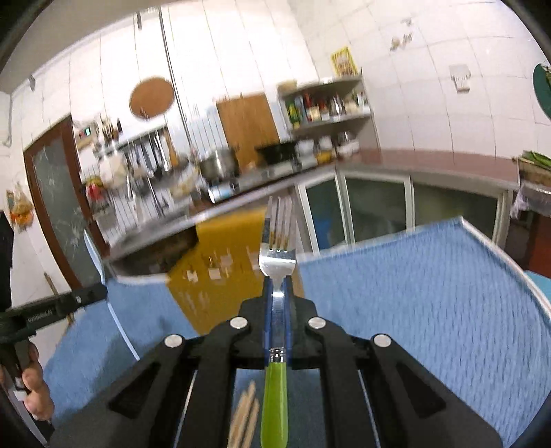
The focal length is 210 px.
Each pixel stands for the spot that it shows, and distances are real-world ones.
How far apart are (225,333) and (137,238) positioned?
121.4cm

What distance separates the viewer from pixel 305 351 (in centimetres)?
6.7

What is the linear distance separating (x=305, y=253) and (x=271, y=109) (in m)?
1.219

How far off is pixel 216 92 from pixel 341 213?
4.412 ft

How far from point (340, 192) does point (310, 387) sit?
4.293 feet

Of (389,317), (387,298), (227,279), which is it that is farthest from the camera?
(387,298)

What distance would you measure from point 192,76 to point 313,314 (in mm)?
1822

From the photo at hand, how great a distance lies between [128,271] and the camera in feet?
3.210

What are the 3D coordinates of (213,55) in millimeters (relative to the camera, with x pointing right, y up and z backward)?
(-519, 1416, -1274)

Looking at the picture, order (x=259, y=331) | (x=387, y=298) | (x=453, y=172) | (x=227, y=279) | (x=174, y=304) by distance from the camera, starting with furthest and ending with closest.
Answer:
(x=453, y=172) > (x=174, y=304) > (x=387, y=298) > (x=227, y=279) > (x=259, y=331)

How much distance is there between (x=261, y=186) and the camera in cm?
117.4

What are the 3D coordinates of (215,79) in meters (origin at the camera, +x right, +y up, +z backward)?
(-0.488, 1.173, -1.352)

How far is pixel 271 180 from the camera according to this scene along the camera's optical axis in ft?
4.031

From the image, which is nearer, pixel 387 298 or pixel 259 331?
pixel 259 331

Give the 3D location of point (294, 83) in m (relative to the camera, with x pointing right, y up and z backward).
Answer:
(0.154, 1.187, -1.467)

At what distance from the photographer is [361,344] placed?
0.069 metres

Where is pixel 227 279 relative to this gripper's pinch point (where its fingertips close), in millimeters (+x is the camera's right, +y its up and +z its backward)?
(-49, -16, -73)

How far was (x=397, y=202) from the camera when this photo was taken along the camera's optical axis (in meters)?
0.988

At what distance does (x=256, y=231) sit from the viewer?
26.0cm

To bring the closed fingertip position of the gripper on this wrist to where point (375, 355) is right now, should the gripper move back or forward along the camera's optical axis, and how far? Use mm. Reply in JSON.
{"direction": "back", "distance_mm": 72}

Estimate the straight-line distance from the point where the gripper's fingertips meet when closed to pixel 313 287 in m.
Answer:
0.237

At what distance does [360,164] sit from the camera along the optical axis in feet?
3.732

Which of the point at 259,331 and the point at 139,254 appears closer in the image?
the point at 259,331

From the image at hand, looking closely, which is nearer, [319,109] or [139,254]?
[139,254]

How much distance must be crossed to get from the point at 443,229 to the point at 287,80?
1.839m

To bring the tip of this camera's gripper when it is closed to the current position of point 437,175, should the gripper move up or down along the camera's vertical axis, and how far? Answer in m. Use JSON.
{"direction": "up", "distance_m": 0.254}

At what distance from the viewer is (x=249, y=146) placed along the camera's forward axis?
1.590 m
